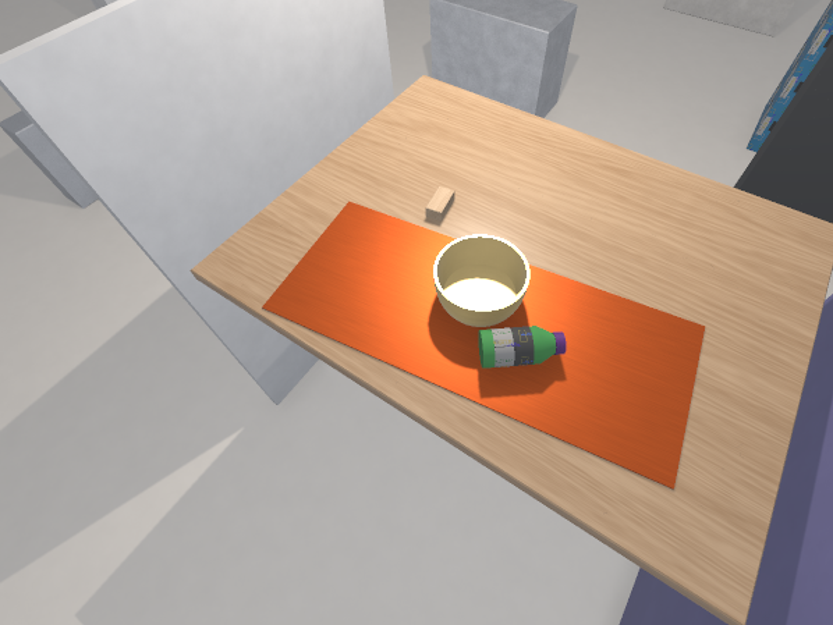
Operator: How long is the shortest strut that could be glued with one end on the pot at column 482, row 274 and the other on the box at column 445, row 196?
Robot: 10 cm
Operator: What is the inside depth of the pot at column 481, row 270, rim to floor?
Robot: 5 cm
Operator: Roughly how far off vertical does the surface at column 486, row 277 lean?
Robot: 90°
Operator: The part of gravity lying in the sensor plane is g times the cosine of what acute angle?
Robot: 58°
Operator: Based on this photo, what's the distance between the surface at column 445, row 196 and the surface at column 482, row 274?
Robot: 17 cm
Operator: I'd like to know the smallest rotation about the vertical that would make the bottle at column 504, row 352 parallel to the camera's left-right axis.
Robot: 3°
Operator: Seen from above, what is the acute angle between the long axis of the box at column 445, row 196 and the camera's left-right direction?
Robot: 64°
